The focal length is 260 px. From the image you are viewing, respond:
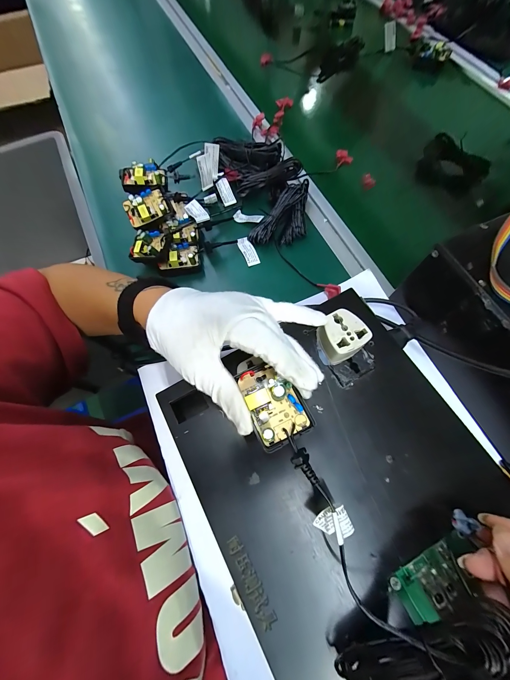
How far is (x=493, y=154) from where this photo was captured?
1.561 ft

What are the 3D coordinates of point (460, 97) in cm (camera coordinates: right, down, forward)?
(46.8, -55.3, 58.8)

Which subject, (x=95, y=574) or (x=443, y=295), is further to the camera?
(x=443, y=295)

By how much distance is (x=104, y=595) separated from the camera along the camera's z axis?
17.3cm

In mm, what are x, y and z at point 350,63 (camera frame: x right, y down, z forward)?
(195, -569, 530)

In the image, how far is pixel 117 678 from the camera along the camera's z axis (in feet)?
0.497

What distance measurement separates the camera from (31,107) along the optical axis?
2.271 ft

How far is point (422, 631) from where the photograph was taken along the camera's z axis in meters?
0.154

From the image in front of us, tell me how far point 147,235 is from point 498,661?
1.454 feet

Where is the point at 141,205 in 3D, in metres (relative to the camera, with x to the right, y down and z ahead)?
(-0.144, -0.171, 0.328)

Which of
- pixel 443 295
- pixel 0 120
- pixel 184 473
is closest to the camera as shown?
pixel 443 295

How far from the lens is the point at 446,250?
0.745ft

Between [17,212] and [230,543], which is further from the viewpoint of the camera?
[17,212]

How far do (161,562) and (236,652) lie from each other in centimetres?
10.8

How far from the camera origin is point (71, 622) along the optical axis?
15.2cm

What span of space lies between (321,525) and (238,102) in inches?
54.41

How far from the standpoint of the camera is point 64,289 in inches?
10.48

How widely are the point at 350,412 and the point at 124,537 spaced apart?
21.2 cm

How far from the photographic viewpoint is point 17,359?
0.215m

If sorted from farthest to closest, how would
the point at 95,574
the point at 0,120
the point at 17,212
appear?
the point at 0,120
the point at 17,212
the point at 95,574

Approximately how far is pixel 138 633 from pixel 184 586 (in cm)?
4.4

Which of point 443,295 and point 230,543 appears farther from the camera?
point 443,295

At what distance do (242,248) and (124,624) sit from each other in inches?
14.85
